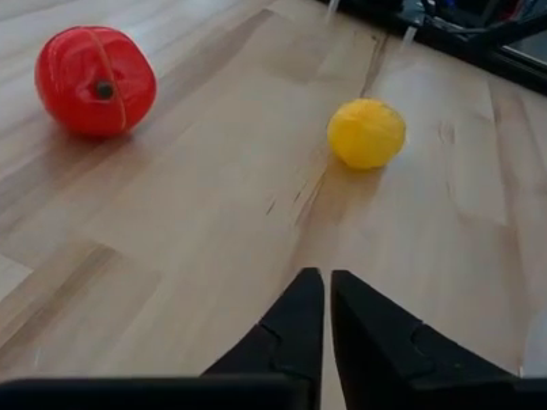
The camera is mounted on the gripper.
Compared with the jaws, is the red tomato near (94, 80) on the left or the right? Left.
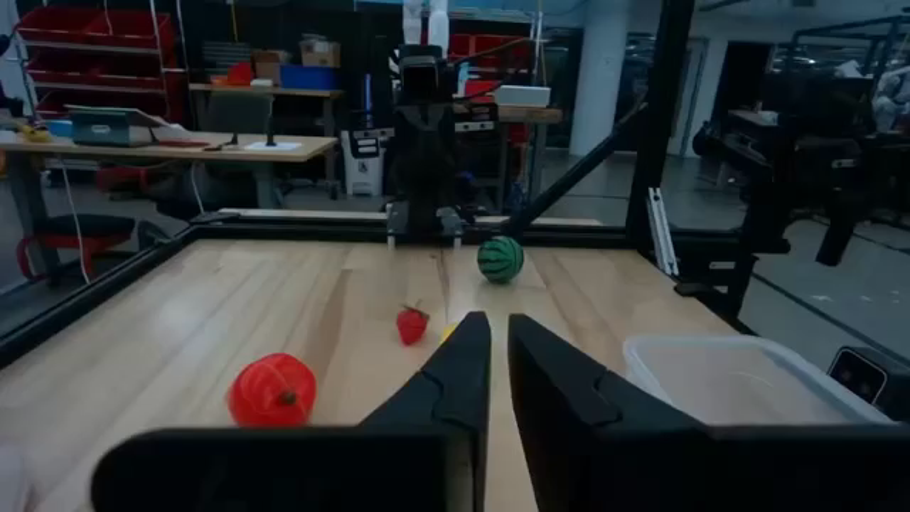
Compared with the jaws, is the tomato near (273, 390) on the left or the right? Left.
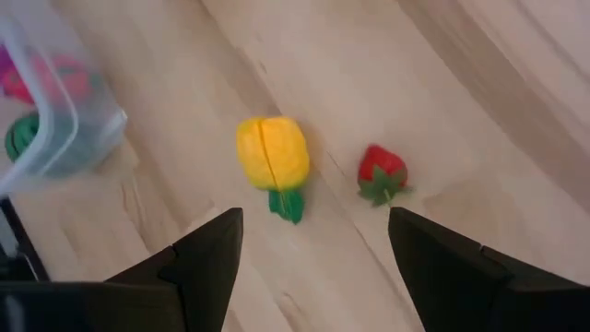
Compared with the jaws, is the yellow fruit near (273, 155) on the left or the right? Left.
